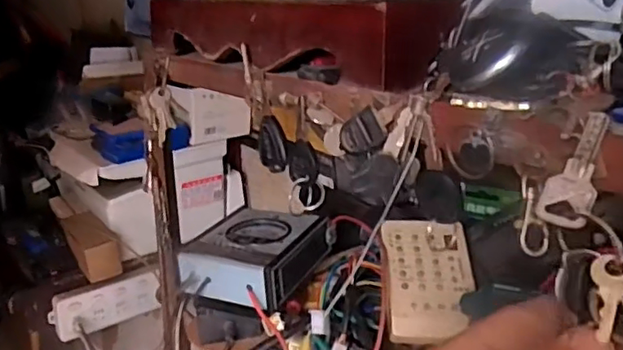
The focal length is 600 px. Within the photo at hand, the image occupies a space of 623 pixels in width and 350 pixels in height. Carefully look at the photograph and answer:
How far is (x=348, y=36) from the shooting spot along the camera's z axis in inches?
14.79

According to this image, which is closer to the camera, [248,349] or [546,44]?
[546,44]

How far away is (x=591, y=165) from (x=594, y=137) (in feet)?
0.04

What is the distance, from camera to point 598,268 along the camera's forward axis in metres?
0.27

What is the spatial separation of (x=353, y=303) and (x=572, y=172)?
297 millimetres

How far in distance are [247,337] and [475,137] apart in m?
0.37

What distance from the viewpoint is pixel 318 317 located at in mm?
536

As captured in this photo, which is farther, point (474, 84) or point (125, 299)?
point (125, 299)

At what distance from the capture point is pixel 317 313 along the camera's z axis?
0.54m

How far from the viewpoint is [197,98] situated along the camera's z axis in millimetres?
1044

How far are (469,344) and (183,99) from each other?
0.82 metres

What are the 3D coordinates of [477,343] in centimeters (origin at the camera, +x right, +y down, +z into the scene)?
(7.2, 7.5, 29.0)

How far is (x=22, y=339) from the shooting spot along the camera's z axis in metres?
1.05

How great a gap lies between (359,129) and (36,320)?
0.87m

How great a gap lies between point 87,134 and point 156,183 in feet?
1.87

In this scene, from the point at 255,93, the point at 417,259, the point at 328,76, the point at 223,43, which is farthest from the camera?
the point at 417,259

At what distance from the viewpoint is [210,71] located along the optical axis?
508 mm

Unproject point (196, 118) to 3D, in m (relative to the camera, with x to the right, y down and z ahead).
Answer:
(-0.213, -0.105, 1.062)

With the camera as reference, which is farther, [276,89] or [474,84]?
[276,89]

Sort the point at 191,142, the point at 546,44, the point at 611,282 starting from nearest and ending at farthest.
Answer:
the point at 611,282 < the point at 546,44 < the point at 191,142

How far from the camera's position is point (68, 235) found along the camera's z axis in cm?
103.6

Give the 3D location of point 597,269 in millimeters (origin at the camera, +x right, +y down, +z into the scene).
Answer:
(117, 38, 274)

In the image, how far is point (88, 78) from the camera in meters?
1.39
